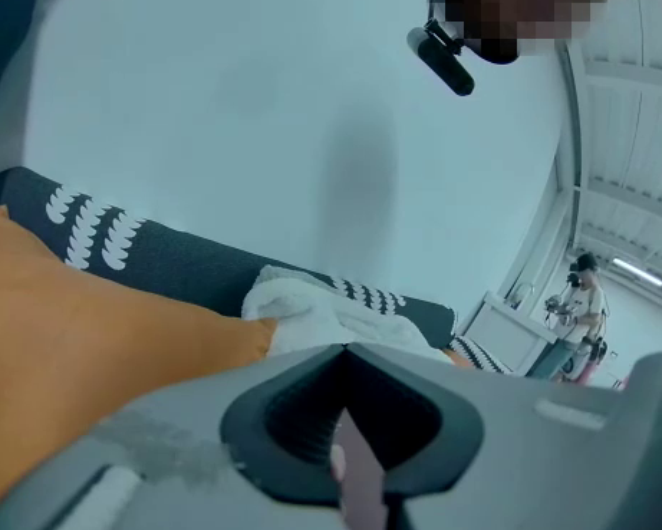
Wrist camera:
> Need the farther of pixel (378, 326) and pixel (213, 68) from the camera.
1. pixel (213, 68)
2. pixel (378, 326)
2.
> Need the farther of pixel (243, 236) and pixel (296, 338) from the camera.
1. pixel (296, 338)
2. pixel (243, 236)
2.
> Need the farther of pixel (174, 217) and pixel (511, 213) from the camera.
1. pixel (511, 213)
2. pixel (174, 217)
1.
